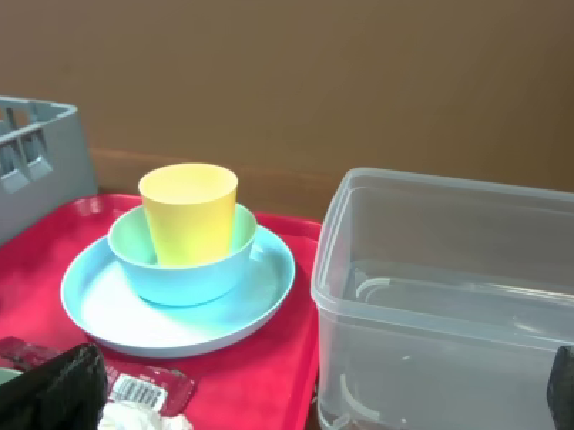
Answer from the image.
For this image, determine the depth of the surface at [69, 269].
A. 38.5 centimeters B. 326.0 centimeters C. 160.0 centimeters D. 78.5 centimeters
A. 38.5 centimeters

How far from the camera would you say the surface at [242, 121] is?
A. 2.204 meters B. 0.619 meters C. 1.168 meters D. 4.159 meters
B. 0.619 meters

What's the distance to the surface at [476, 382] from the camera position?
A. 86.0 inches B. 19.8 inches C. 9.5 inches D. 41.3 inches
C. 9.5 inches

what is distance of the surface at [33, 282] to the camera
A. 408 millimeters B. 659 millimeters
A. 408 millimeters

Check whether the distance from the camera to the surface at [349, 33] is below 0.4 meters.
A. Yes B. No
B. No

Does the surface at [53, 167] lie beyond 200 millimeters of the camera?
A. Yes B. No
A. Yes

